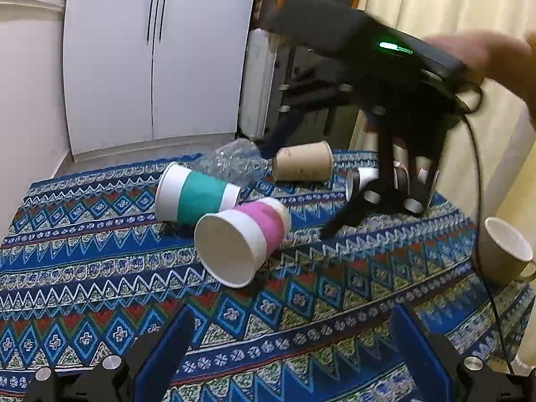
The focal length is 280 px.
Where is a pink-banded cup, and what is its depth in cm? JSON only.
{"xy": [244, 238], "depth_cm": 23.5}
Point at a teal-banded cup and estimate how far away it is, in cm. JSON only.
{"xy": [195, 200], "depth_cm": 29.2}
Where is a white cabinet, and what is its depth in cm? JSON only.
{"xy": [159, 42], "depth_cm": 100.3}
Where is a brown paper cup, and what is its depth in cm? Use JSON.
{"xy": [303, 161], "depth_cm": 42.0}
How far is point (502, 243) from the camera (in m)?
0.35
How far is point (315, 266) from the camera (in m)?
0.32
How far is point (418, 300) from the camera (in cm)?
29.9
